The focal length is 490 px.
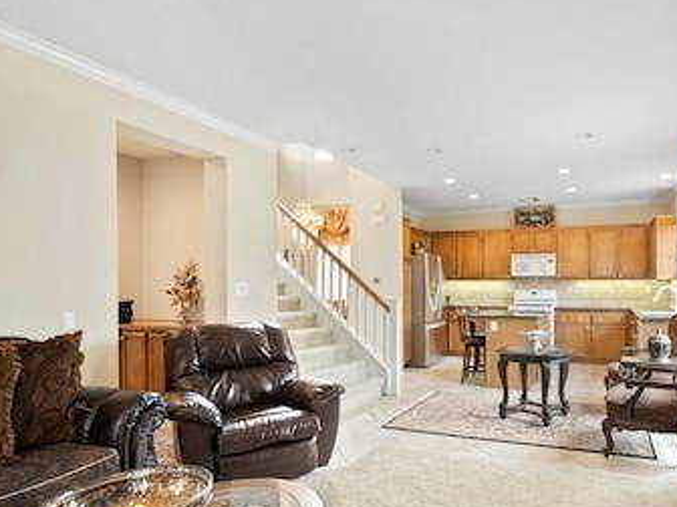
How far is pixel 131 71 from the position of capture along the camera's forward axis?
3.88m

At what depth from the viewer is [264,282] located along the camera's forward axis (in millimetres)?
5068

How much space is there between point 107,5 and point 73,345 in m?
1.77

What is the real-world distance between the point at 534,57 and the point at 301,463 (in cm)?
295

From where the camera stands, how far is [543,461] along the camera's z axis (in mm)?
3152

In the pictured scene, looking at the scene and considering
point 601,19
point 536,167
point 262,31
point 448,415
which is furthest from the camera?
point 536,167

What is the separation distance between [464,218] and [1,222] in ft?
22.7

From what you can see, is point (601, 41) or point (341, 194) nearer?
point (601, 41)

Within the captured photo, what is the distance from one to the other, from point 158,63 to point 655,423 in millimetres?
4137

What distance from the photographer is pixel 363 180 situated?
745 centimetres

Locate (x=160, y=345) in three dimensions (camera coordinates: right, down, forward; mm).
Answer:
(-1451, 832, 4598)

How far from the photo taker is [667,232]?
5.92 meters

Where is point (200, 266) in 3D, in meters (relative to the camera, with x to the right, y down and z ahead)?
(-1.31, 0.19, 5.48)

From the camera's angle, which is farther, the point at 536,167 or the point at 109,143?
the point at 536,167

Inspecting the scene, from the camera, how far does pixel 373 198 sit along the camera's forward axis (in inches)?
287

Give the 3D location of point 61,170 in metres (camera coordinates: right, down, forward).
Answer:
(-1.69, -0.49, 3.74)

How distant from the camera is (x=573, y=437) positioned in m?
3.63

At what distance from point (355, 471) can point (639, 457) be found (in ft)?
6.84

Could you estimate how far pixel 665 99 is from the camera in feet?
11.3

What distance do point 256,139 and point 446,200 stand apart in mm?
3746

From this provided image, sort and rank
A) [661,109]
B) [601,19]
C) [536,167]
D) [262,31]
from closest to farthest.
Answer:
[601,19] < [262,31] < [661,109] < [536,167]

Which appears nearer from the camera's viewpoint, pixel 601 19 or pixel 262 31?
pixel 601 19

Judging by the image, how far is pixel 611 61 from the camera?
2965 millimetres
